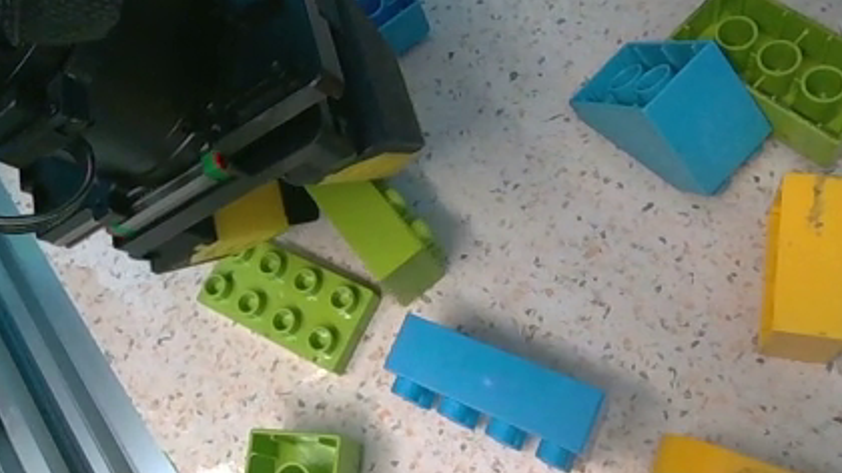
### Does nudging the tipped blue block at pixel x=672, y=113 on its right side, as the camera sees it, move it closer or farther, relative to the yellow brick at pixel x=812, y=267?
Farther.

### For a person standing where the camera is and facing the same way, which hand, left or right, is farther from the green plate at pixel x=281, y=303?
Right.

